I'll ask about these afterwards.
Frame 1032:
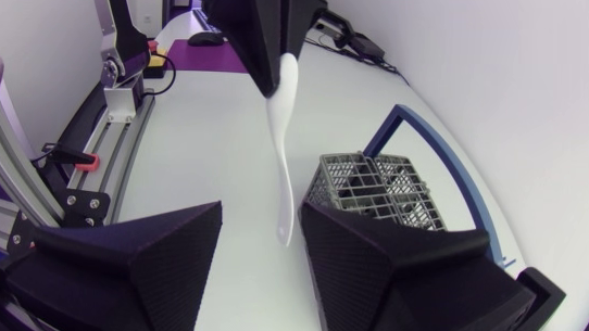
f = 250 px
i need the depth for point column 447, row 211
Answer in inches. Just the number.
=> 18.1
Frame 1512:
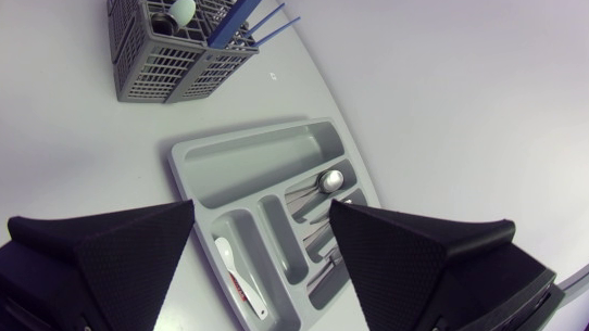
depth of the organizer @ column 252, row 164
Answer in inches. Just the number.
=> 14.6
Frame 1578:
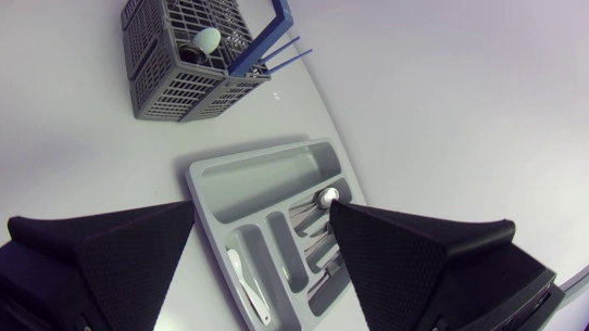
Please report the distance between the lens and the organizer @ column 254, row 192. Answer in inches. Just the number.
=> 15.1
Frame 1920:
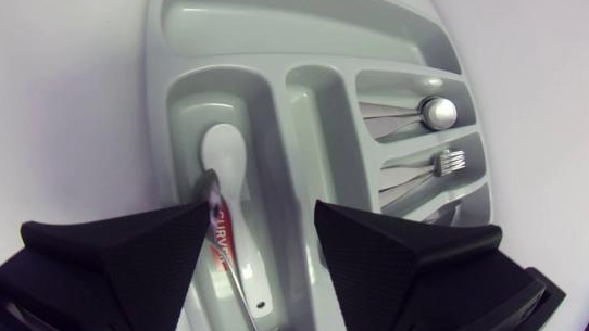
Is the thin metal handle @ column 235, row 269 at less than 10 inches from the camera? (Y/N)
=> Y
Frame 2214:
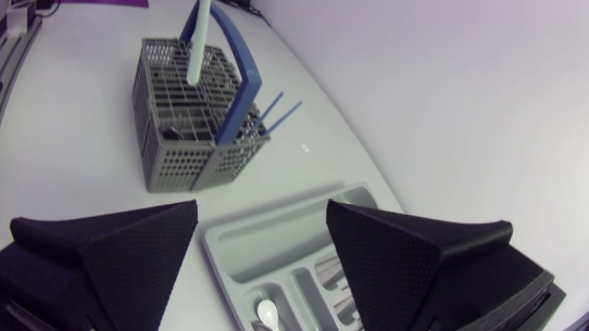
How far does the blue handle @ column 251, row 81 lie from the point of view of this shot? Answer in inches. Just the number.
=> 8.5
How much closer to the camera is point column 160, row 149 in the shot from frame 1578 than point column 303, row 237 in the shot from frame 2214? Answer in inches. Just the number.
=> 5.4
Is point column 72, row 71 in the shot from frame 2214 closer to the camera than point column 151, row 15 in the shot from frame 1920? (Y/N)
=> N
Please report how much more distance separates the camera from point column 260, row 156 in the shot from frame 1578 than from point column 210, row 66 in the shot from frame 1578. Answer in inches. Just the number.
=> 5.6
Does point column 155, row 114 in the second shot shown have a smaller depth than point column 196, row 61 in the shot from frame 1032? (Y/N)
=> Y
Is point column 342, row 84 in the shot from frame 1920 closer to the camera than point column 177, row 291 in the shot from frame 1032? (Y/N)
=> N
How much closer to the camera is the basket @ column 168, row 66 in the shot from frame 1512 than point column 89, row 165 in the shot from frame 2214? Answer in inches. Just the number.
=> 1.6
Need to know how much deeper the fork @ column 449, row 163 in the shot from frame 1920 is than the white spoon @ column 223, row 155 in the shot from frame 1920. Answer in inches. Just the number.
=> 5.1
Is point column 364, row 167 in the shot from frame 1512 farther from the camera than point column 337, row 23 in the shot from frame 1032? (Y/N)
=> Y
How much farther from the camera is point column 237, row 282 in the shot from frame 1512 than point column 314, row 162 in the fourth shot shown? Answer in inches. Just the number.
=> 3.9
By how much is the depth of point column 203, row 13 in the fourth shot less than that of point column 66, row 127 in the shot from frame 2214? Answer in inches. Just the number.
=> 3.9
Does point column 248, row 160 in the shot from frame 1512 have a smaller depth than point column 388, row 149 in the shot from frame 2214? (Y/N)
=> Y
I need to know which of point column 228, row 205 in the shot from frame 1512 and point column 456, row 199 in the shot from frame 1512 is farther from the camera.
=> point column 456, row 199 in the shot from frame 1512
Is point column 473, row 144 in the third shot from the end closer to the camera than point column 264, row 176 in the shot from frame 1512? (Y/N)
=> N
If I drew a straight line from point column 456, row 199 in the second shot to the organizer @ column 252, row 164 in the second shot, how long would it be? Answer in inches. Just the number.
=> 23.2
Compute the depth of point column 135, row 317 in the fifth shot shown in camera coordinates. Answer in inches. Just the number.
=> 2.1
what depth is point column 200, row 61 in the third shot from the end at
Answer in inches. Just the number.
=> 8.0
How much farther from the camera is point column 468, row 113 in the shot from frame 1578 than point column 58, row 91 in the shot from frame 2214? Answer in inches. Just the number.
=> 11.8
